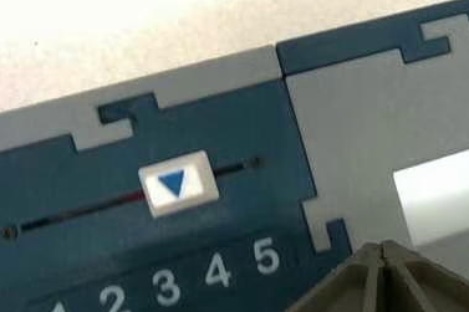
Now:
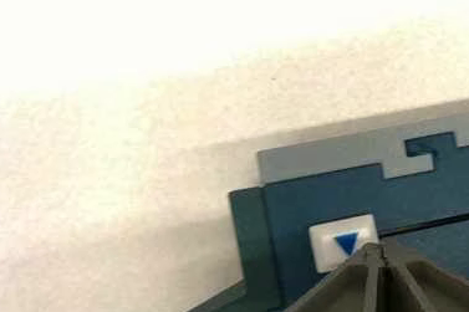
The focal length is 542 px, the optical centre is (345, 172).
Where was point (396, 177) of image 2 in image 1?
[90, 148]
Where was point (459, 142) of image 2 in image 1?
[161, 103]
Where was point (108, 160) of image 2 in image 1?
out of view
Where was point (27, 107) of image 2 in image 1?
out of view
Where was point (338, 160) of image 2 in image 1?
[20, 136]
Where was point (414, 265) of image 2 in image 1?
on the gripper
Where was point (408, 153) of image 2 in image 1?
[102, 120]
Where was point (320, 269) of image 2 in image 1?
[11, 256]
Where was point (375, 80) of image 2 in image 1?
[151, 38]
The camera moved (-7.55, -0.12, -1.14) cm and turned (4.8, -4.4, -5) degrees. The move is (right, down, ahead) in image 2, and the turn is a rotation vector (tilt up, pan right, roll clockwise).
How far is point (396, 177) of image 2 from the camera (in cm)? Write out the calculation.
Same point in image 1: (90, 148)
Lens distortion: small
Corrected for the turn = (90, 148) rotated by (-4.8, 4.4, 5) degrees = (141, 174)
Parallax in x = 141 - 396 = -255 px
Pixels from centre = 141 - 345 = -204 px
Depth = (focal length * move right - pixels from centre * move ahead) / parallax = (542 * (-7.55) - (-204) * (-1.14)) / (-255) = (-4092.1 - 232.56) / (-255) = -4324.66 / (-255) = 17.0 cm
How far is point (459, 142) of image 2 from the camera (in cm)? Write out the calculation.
Same point in image 1: (161, 103)
Lens distortion: small
Corrected for the turn = (161, 103) rotated by (-4.8, 4.4, 5) degrees = (212, 136)
Parallax in x = 212 - 459 = -247 px
Pixels from centre = 212 - 345 = -133 px
Depth = (focal length * move right - pixels from centre * move ahead) / parallax = (542 * (-7.55) - (-133) * (-1.14)) / (-247) = (-4092.1 - 151.62) / (-247) = -4243.72 / (-247) = 17.2 cm
